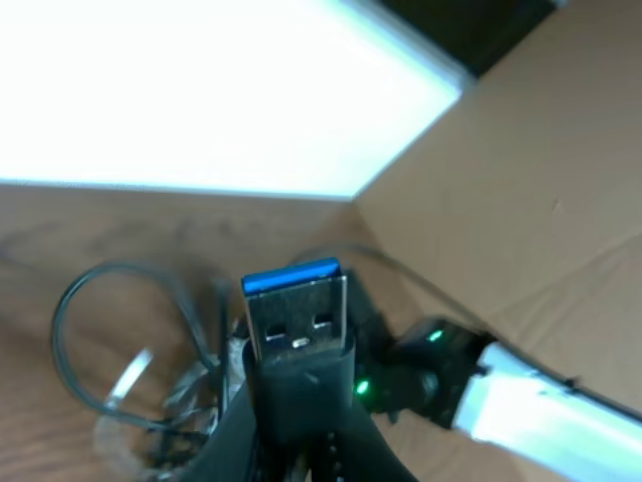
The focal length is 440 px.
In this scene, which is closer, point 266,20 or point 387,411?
point 387,411

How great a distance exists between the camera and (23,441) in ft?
1.216

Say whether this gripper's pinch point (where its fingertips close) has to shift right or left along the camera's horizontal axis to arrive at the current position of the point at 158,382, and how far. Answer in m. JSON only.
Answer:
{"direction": "left", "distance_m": 0.182}

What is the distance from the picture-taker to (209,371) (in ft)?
1.778

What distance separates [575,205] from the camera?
831 mm

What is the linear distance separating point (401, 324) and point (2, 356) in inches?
28.28

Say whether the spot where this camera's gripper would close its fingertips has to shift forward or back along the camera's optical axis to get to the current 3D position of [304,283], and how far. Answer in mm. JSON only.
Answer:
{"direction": "back", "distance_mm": 25}

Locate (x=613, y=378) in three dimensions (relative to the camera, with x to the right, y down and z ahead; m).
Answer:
(0.529, 0.249, 0.810)

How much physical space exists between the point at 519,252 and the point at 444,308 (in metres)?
0.203

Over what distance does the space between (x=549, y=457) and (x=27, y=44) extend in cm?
54.7

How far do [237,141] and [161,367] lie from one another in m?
0.356

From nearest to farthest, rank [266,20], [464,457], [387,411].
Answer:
[387,411], [266,20], [464,457]

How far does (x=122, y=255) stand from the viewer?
55.5cm

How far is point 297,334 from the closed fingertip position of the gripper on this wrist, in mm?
30

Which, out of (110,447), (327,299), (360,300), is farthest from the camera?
(110,447)

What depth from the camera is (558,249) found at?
851 millimetres

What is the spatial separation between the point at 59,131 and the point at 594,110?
86.3cm

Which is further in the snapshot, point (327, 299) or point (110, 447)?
point (110, 447)

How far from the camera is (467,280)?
37.76 inches

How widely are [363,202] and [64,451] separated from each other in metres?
0.843

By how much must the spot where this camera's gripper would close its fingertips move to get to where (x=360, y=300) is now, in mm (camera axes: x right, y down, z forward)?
(40, 18, 287)

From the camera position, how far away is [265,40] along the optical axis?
53.7cm

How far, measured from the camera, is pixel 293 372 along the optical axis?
72mm

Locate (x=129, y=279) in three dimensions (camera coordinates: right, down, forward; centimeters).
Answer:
(-24.5, 4.9, 54.1)

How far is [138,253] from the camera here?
57.4 cm

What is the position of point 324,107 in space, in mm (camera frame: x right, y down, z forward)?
(5, -220, 722)
